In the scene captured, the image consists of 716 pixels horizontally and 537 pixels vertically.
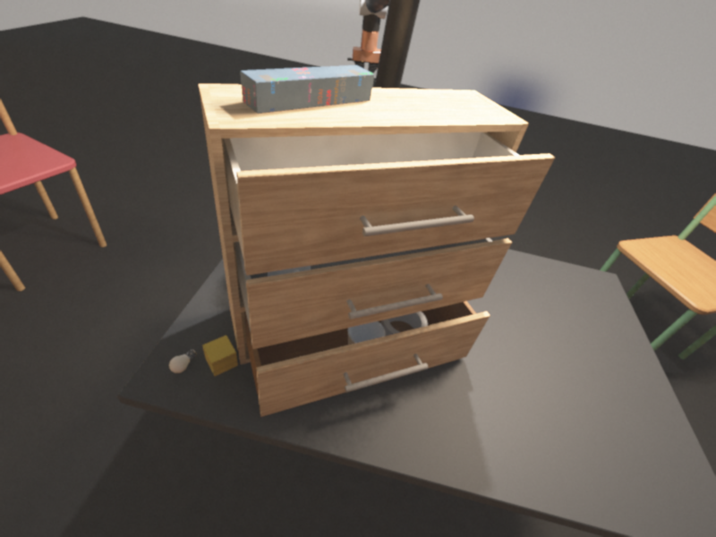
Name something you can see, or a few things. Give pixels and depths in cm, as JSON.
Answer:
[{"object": "bulb", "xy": [182, 362], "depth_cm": 71.6}, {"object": "block", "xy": [220, 355], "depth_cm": 71.5}, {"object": "box", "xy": [304, 88], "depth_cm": 50.2}]

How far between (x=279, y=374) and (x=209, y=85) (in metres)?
0.45

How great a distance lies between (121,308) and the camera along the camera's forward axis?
5.288 feet

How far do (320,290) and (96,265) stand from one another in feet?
5.62

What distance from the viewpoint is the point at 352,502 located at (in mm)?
1185

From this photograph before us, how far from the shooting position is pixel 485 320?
0.75m

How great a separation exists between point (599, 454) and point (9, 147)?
233.2 cm

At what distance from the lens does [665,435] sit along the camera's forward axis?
77.6 cm

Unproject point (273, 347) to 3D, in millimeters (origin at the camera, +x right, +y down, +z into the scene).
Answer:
(-180, 168, 784)

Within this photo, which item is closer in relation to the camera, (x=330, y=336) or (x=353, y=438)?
(x=353, y=438)

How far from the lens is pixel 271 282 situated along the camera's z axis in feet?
1.66

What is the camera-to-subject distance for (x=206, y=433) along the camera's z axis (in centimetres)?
127.8

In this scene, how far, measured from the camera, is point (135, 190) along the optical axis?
2.26 metres

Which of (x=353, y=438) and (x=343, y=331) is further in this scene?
(x=343, y=331)

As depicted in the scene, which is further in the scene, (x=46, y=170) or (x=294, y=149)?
(x=46, y=170)

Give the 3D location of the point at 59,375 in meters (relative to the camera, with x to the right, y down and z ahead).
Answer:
(-1.097, 0.393, 1.357)

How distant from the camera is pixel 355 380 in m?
0.72

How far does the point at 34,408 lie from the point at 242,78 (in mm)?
1430
